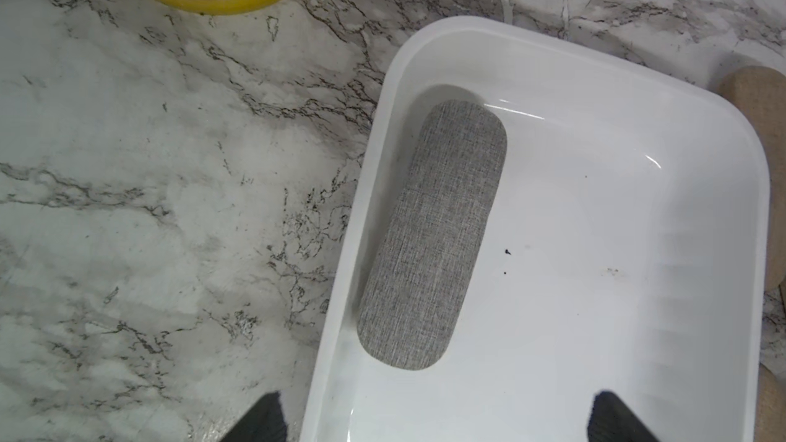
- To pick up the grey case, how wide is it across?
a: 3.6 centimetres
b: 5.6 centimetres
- b
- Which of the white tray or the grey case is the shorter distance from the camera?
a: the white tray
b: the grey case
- b
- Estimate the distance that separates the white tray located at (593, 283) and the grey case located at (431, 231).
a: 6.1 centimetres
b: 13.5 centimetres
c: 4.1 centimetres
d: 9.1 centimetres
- b
